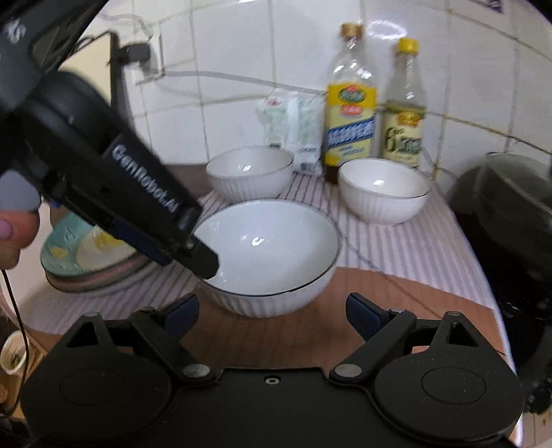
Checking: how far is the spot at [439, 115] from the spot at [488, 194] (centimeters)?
Roughly 18.7 centimeters.
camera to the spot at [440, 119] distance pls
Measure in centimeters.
It's about 34.3 centimeters away.
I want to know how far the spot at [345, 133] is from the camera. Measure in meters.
It's roughly 0.353 meters from the lens.
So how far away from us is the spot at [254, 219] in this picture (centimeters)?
25.0 centimeters, roughly.
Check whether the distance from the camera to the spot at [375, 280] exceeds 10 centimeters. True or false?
True
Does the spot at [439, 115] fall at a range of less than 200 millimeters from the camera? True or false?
False
